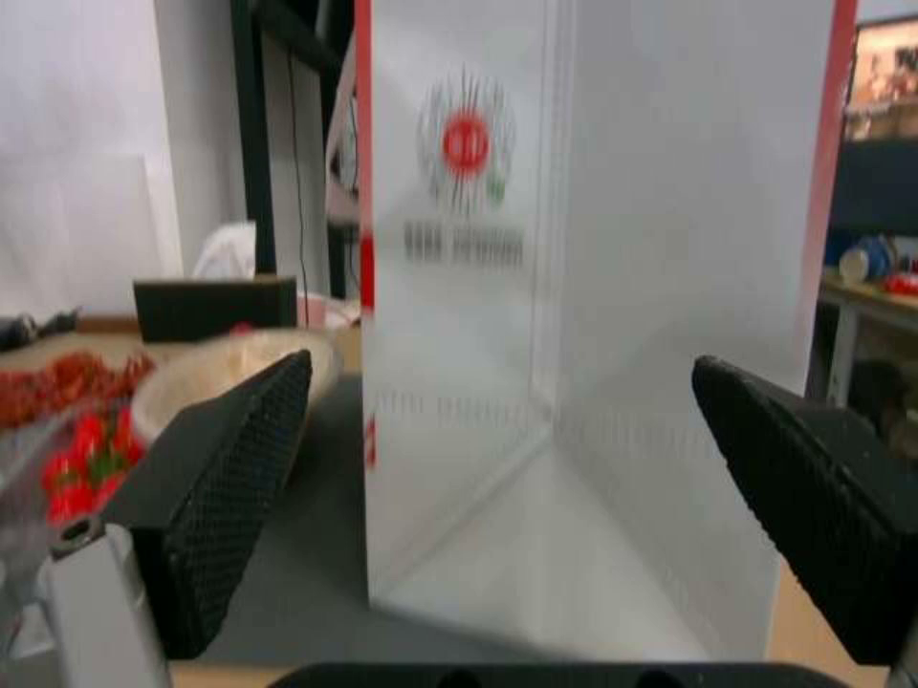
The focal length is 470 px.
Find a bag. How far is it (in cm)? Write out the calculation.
Location: (598, 175)
Edge pixels: (363, 330), (811, 330)
Span in pixels = 811 - 363 = 448 px
True span: about 19.1 cm
Distance = focal length * true span / span in pixels = 470 * 19.1 / 448 = 20.0 cm
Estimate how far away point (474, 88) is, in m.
0.20
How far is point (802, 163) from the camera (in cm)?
16.7
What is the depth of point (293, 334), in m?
0.48
